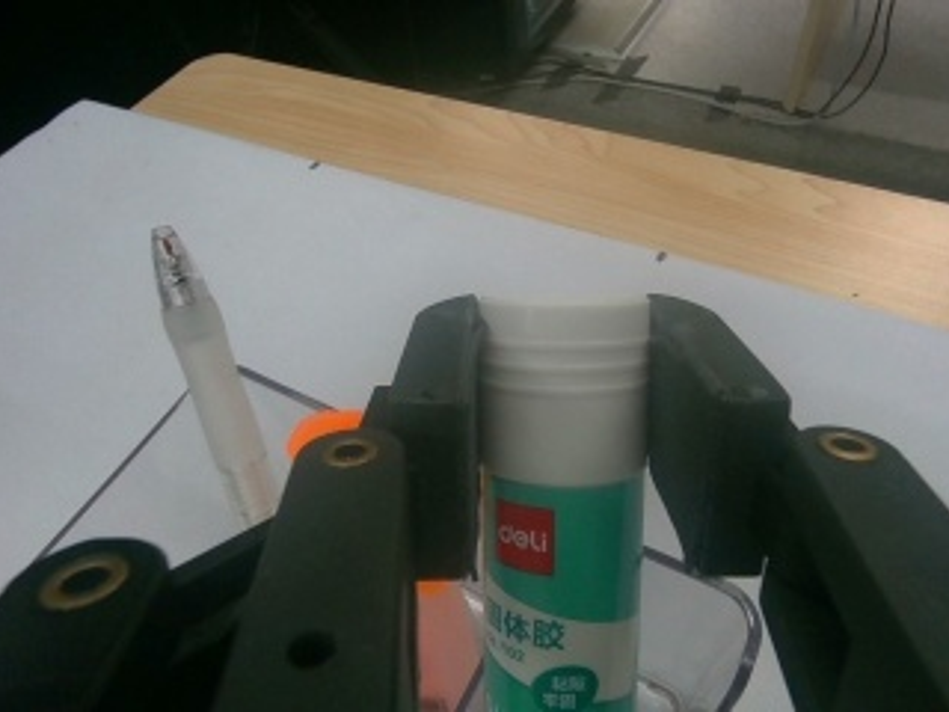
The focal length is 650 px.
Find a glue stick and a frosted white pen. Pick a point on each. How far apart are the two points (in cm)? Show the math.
Glue stick: pixel (564, 348), depth ≈ 9.3 cm
Frosted white pen: pixel (191, 310), depth ≈ 13.4 cm
Offset in the image plane ≈ 7.5 cm
Depth offset = 13.4 - 9.3 = 4.1 cm
Straight-line distance = sqrt(offset in the image plane^2 + depth offset^2) = sqrt(7.5^2 + 4.1^2) = 8.5 cm
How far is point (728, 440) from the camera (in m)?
0.076
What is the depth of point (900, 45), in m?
1.539
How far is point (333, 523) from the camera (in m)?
0.062
